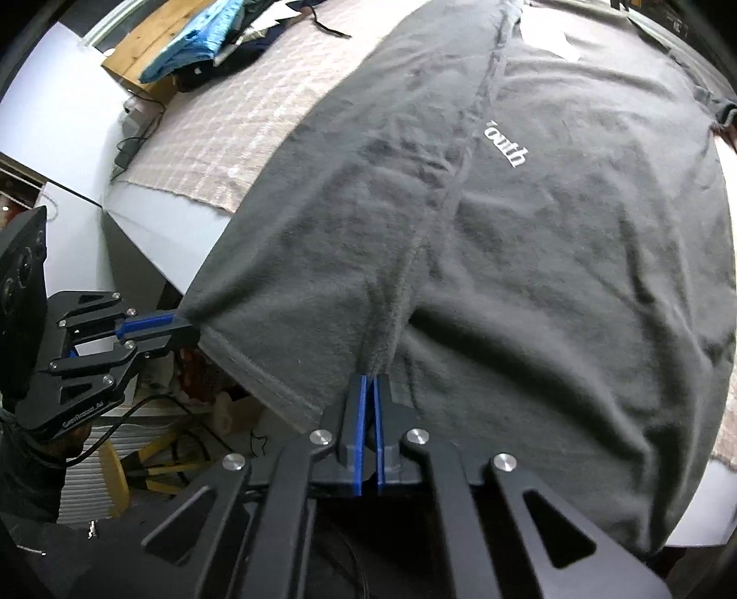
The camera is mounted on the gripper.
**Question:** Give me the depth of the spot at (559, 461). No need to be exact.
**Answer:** 0.09m.

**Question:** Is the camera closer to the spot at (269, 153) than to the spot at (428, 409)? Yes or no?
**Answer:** No.

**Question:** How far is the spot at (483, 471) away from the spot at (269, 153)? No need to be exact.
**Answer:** 0.26m.

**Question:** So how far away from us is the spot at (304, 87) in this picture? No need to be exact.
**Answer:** 0.22m.

